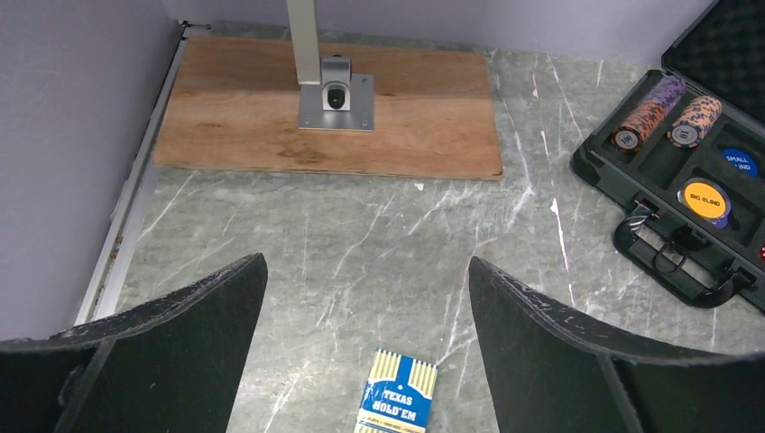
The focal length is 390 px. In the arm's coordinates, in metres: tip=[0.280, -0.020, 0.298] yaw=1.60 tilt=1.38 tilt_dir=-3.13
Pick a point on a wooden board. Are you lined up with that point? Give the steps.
Wooden board: at (229, 130)
Where the gripper would land if lowered vertically: (347, 367)
Error right in the image ≈ -0.165 m
Error up in the image ≈ 0.280 m
Image right, in the arm's axes = (cos(yaw), sin(yaw)) = (cos(1.60), sin(1.60)) = (-0.029, 1.000)
Image up, in the arm's axes = (-sin(yaw), cos(yaw)) = (-1.000, -0.029)
Move = error right × image right + error up × image up = -0.165 × (-0.029, 1.000) + 0.280 × (-1.000, -0.029) = (-0.275, -0.173) m
Target = tip + move = (0.280, -0.020) + (-0.275, -0.173) = (0.005, -0.193) m
Length of the move = √((-0.275)² + (-0.173)²) = 0.325 m
Lined up (within 0.02 m)? 0.325 ≥ 0.02, so no
